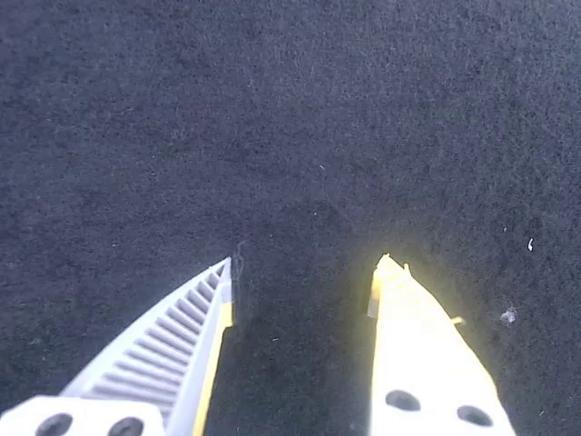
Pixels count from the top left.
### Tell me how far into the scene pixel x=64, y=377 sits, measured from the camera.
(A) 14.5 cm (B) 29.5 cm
A

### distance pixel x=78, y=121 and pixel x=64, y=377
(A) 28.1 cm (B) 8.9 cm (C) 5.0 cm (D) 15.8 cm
B

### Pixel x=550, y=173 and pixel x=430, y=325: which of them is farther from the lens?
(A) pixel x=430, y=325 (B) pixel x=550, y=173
B

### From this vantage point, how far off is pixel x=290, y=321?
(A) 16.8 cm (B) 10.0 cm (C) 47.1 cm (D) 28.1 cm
A

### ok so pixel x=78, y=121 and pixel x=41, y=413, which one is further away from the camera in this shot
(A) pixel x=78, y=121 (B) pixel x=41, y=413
A

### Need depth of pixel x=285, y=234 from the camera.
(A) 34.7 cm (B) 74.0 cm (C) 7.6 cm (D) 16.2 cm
D

